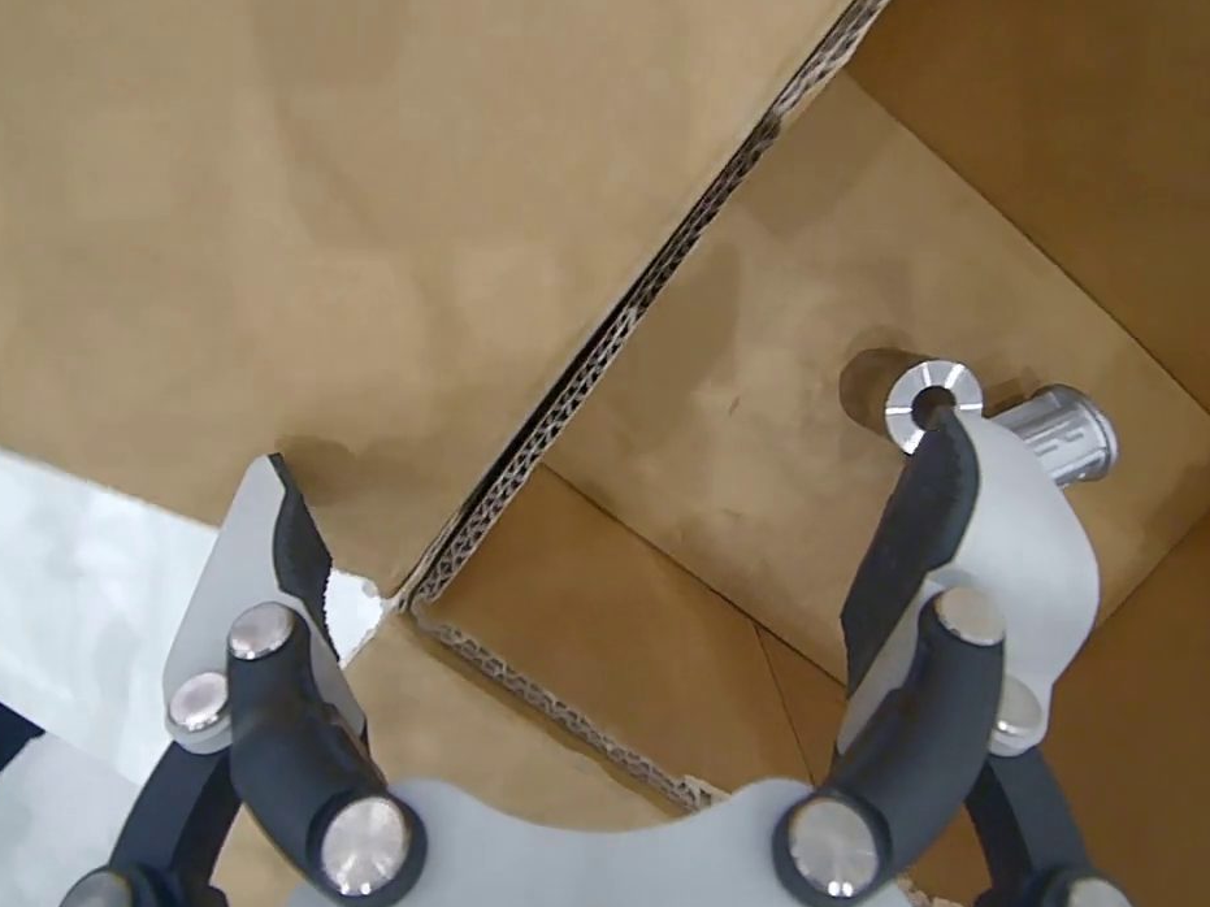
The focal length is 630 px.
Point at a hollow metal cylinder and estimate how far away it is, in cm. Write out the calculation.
Location: (1061, 425)
Opposite edges: (1030, 398), (1105, 475)
Size in the image = sqrt((1105 - 1030)**2 + (475 - 398)**2) = 107 px
Actual size ~ 4.4 cm
Distance from the camera = focal length * actual size / size in the image = 630 * 4.4 / 107 = 25.9 cm
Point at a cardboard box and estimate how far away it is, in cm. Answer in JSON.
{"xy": [287, 125], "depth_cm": 11.7}
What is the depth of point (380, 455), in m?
0.142
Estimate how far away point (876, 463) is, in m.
0.302
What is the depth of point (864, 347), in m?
0.288
